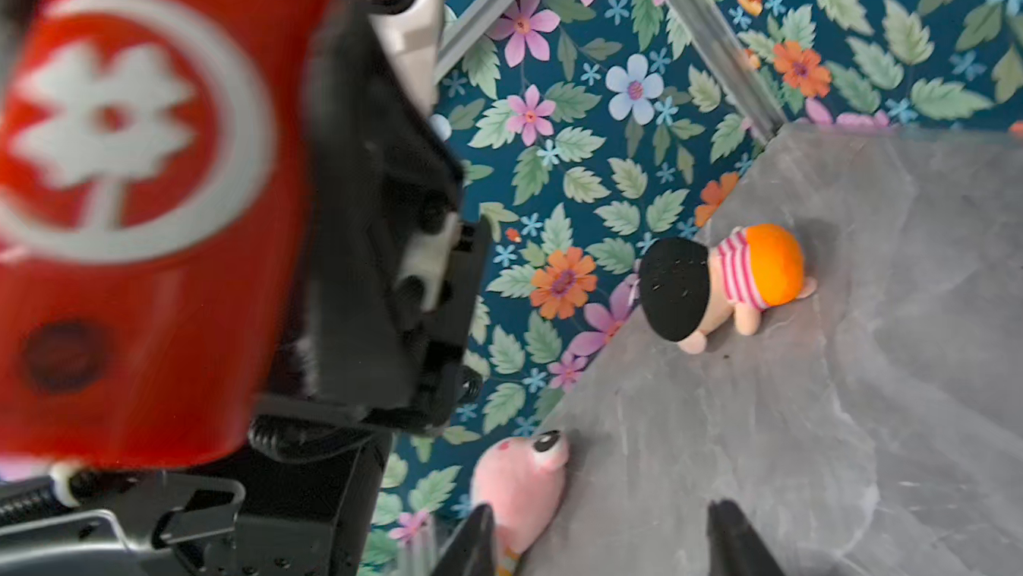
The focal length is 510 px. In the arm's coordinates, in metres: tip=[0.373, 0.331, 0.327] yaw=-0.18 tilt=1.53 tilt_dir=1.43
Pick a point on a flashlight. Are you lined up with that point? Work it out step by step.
Flashlight: at (137, 148)
Spot straight below the gripper: (592, 529)
Offset right in the image ≈ -0.002 m
Offset up in the image ≈ 0.003 m
Image right, in the arm's axes = (cos(yaw), sin(yaw)) = (cos(-0.18), sin(-0.18)) = (0.984, -0.179)
Image up, in the arm's axes = (-sin(yaw), cos(yaw)) = (0.179, 0.984)
Move = offset right · image right + offset up · image up = -0.002 · (0.984, -0.179) + 0.003 · (0.179, 0.984) = (-0.001, 0.003) m
Target = tip + move = (0.373, 0.331) + (-0.001, 0.003) = (0.372, 0.334) m
Distance to move = √((-0.001)² + 0.003²) = 0.003 m
Lined up (within 0.02 m)? 0.003 < 0.02, so yes
